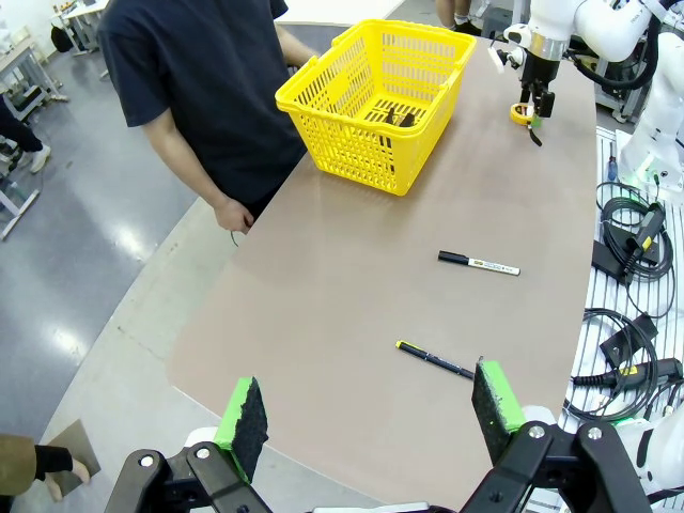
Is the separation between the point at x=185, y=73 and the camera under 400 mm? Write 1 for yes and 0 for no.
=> 0
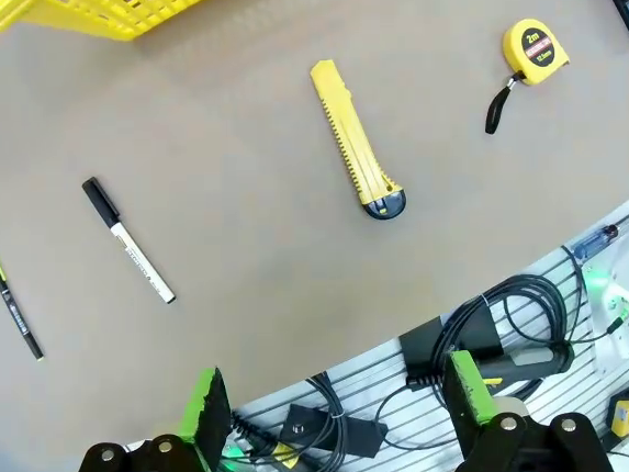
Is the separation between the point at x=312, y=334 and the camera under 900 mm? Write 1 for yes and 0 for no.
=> 1
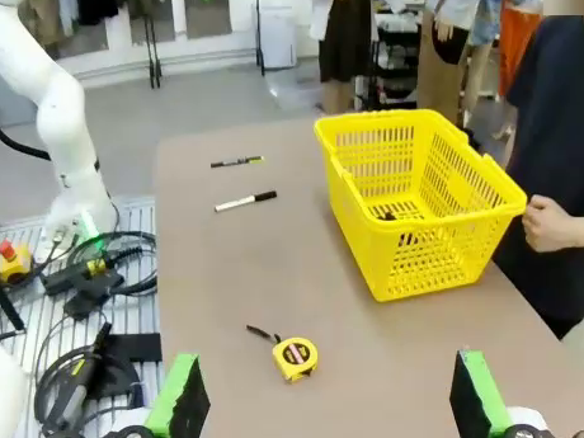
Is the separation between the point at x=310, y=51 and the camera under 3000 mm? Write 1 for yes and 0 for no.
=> 0
